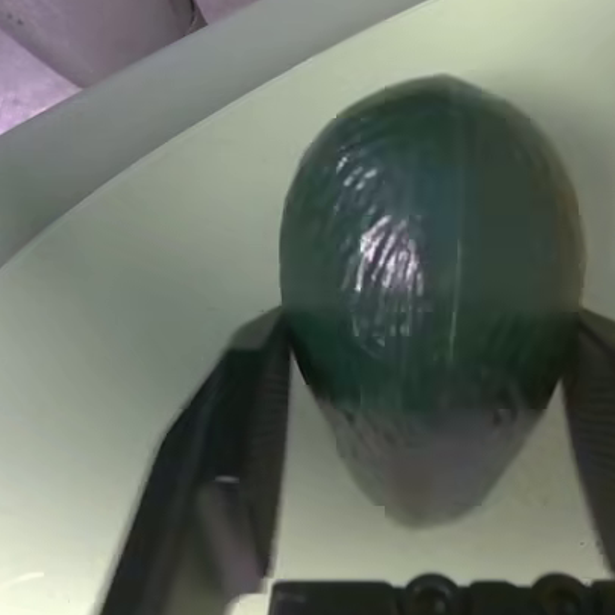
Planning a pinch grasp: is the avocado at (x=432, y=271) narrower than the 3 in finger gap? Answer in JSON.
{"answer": true}

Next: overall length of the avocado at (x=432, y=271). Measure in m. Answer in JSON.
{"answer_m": 0.079}

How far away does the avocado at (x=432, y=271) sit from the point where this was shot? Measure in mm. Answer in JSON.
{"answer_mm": 94}

